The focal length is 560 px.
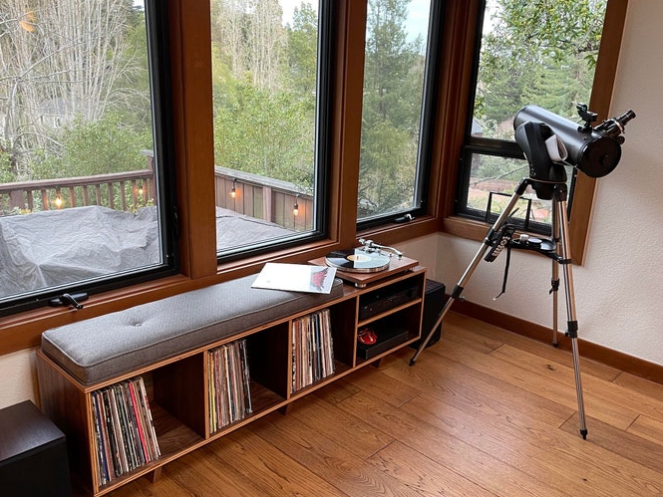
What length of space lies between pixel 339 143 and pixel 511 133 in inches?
40.3

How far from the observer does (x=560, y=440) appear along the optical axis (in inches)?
85.6

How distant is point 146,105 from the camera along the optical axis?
2026 millimetres

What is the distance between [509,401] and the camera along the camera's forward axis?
2.44 meters

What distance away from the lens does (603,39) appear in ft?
8.28

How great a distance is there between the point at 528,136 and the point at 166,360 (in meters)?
1.60

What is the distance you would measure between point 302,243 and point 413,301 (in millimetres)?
604

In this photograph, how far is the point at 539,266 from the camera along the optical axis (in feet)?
9.84

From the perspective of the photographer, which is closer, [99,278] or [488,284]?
[99,278]

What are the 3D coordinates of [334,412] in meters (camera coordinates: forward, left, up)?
(2.31, -0.01, -0.68)

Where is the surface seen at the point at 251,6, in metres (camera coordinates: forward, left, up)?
(2.26, 0.32, 0.98)

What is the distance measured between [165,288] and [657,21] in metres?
2.33

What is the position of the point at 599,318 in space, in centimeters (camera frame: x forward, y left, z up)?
(280, -135, -35)

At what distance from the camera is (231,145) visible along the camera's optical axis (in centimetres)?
232

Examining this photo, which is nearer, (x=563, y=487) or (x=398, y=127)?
(x=563, y=487)

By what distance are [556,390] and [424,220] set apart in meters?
1.19

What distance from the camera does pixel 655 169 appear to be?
8.17ft

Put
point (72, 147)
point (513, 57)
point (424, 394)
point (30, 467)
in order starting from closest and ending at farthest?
1. point (30, 467)
2. point (72, 147)
3. point (424, 394)
4. point (513, 57)

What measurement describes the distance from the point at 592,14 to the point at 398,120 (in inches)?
40.9

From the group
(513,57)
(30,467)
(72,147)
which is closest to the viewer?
(30,467)

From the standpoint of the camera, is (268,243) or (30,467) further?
(268,243)

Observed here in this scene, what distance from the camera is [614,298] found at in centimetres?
273

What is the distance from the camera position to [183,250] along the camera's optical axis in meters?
2.17
